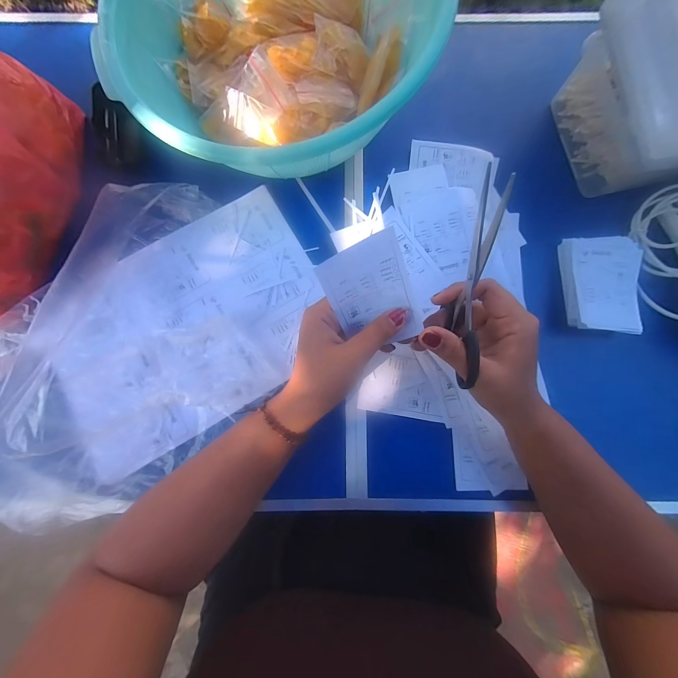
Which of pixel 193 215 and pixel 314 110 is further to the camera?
pixel 193 215

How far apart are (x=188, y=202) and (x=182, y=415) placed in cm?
23.8

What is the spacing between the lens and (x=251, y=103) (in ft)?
0.93

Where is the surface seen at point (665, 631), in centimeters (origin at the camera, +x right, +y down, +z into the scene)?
(23.4, 20.9, 20.8)

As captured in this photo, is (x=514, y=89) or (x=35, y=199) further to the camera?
(x=514, y=89)

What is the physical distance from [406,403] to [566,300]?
0.708ft

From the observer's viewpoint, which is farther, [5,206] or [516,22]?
[516,22]

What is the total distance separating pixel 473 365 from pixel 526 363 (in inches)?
2.11

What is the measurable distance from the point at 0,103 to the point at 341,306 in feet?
1.24

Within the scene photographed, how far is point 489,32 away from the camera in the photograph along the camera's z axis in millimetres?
375

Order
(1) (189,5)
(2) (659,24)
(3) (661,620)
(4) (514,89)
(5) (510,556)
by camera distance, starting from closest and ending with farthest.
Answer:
1. (3) (661,620)
2. (2) (659,24)
3. (1) (189,5)
4. (4) (514,89)
5. (5) (510,556)

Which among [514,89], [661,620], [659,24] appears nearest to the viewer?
[661,620]

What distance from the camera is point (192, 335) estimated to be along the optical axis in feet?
1.05

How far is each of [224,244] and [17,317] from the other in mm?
223

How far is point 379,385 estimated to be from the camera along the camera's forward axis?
1.028ft

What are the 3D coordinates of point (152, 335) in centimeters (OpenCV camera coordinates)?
(-20.2, -0.3, 31.5)

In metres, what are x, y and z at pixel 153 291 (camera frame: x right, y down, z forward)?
(-0.207, -0.052, 0.324)

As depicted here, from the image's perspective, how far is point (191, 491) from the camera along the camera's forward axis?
9.04 inches

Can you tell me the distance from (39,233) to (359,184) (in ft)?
1.13

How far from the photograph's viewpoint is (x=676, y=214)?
0.33m

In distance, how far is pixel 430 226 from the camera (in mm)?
335

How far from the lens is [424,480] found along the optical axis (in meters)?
0.30

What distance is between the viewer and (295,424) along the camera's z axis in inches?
9.36
